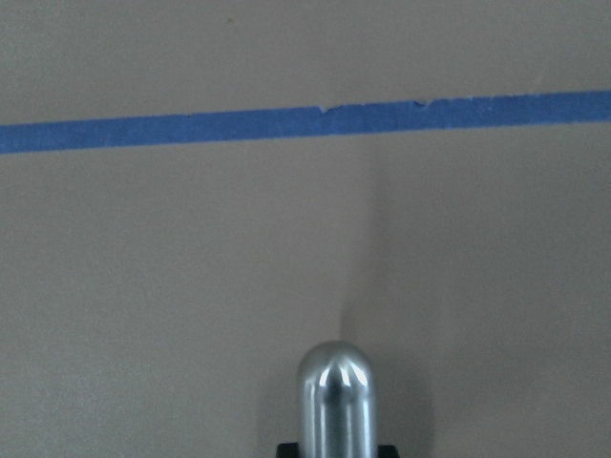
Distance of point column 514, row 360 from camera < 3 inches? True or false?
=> False
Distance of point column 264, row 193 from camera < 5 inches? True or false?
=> False
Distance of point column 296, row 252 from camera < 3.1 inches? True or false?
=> False
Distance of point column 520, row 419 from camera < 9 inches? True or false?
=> True
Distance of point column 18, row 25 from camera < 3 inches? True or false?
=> False
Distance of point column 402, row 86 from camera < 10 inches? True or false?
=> True
